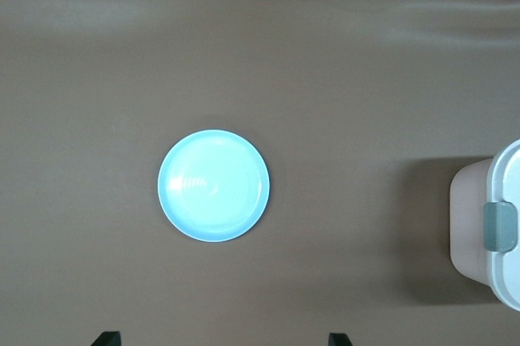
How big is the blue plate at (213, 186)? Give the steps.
Real span ~ 18.7 cm
Edge pixels: (214, 129), (214, 242)
Span in pixels = 242 - 129 = 113 px
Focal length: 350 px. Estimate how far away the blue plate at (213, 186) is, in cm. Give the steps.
Depth = focal length * real span / span in pixels = 350 * 18.7 / 113 = 57.9 cm
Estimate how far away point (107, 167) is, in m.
0.60
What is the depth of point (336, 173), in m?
0.60
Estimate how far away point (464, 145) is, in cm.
60.6
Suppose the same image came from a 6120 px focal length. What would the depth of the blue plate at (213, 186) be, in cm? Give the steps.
Depth = focal length * real span / span in pixels = 6120 * 18.7 / 113 = 1012.8 cm
